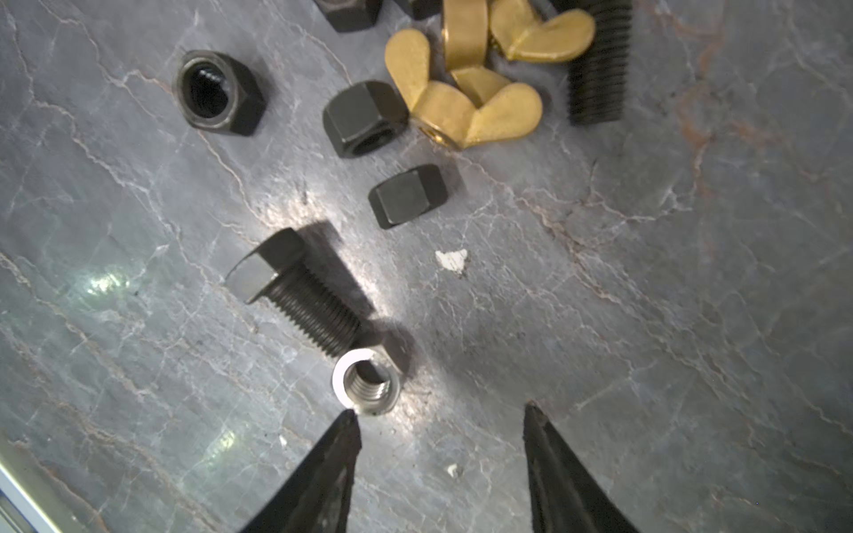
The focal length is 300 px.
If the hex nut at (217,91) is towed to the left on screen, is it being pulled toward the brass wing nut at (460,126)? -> no
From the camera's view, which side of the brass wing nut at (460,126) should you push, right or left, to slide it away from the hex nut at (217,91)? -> left
